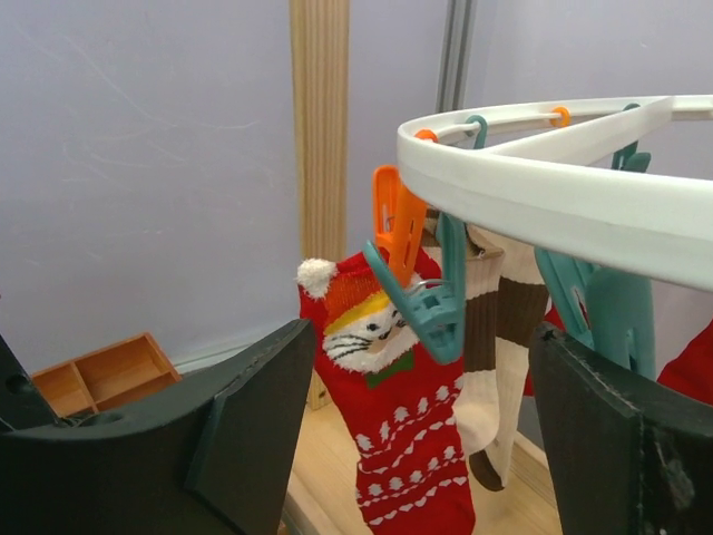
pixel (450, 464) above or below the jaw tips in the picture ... below
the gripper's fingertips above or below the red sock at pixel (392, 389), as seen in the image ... above
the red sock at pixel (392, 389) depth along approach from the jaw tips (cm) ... 4
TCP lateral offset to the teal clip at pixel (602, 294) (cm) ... 5 to the right
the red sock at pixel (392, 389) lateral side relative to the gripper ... left
